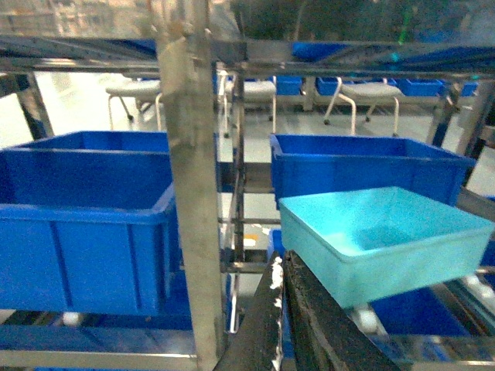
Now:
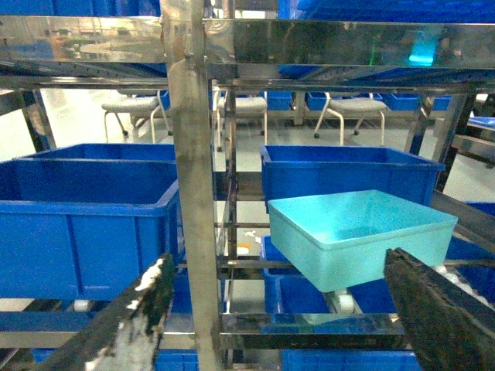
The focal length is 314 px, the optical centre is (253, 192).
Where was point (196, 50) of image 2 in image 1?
[196, 25]
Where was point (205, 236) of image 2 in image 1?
[208, 255]
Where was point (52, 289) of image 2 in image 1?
[39, 301]
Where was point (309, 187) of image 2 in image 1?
[324, 183]
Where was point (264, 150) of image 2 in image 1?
[275, 140]
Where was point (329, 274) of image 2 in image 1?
[349, 288]
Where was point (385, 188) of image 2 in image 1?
[407, 185]
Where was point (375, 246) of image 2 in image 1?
[400, 257]
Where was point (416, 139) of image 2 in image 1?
[440, 129]
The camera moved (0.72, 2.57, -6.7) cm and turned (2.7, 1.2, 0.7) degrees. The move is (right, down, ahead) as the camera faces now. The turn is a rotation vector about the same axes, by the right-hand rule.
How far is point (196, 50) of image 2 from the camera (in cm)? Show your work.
Match in image 1: (196, 25)
Lens distortion: small
Corrected for the turn = (196, 25) rotated by (-2.7, -1.2, -0.7) degrees = (189, 44)
Disparity in x = 189 - 196 = -7 px, too small to triangulate
Depth: about 28.4 cm
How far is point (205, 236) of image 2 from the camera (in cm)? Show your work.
Match in image 1: (208, 255)
Lens distortion: small
Corrected for the turn = (208, 255) rotated by (-2.7, -1.2, -0.7) degrees = (202, 271)
Disparity in y = 271 - 236 = 35 px
Pixels from centre = 271 - 192 = 79 px
Depth = (focal length * move down - pixels from centre * move ahead) / disparity = (314 * 2.57 - 79 * (-6.7)) / 35 = (806.98 - (-529.3)) / 35 = 1336.28 / 35 = 38.2 cm
